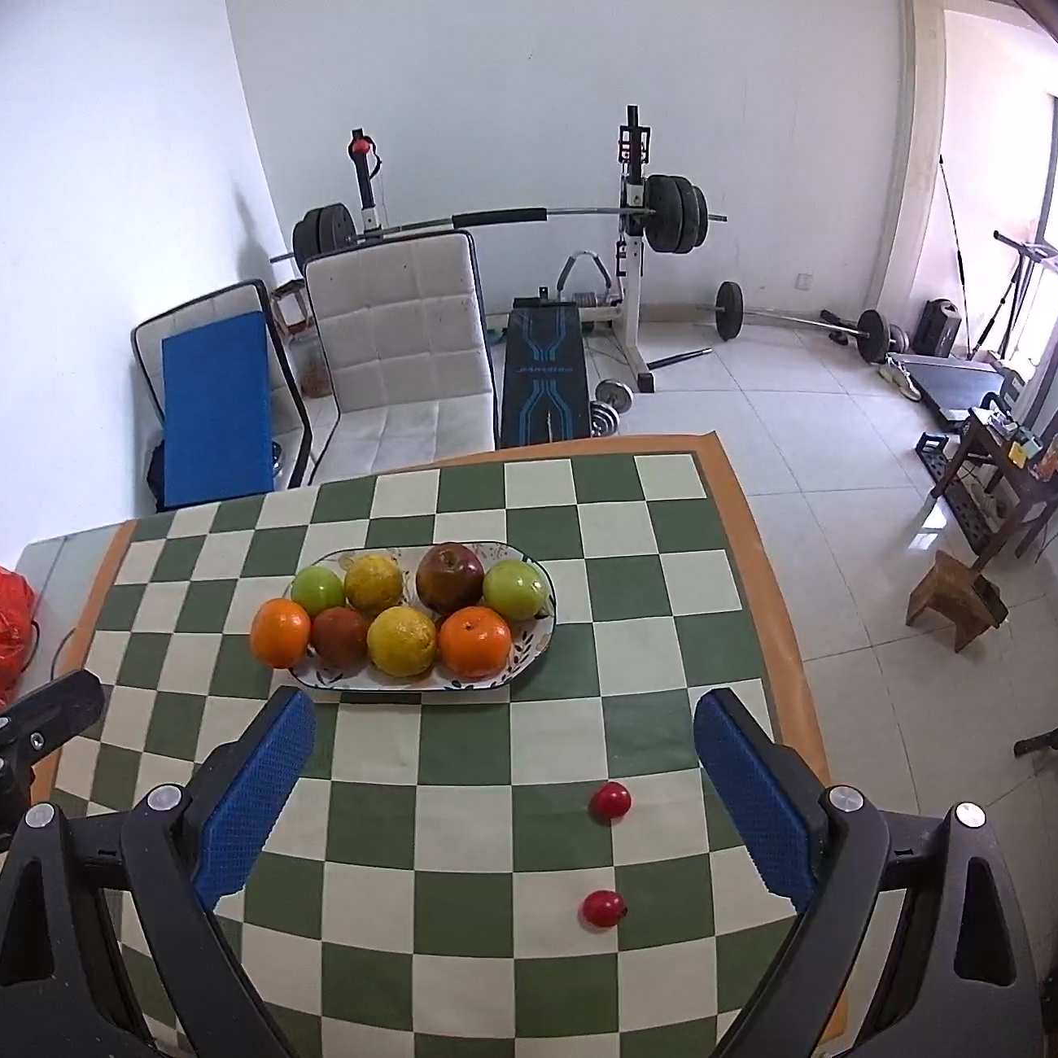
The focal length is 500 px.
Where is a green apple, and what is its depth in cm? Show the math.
Location: (513, 585)
Edge pixels: (483, 590), (545, 590)
Size in the image = 545 - 483 = 62 px
Actual size ≈ 5.4 cm
Distance from the camera = focal length * actual size / size in the image = 500 * 5.4 / 62 = 43.5 cm
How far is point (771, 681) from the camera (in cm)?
40.2
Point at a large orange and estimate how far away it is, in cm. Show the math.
Location: (476, 633)
Edge pixels: (475, 605), (475, 679)
Size in the image = 679 - 605 = 74 px
Actual size ≈ 6.1 cm
Distance from the camera = focal length * actual size / size in the image = 500 * 6.1 / 74 = 41.2 cm
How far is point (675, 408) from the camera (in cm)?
175.2
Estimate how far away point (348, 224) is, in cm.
153.1
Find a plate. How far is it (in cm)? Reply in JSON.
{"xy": [531, 637], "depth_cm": 44.2}
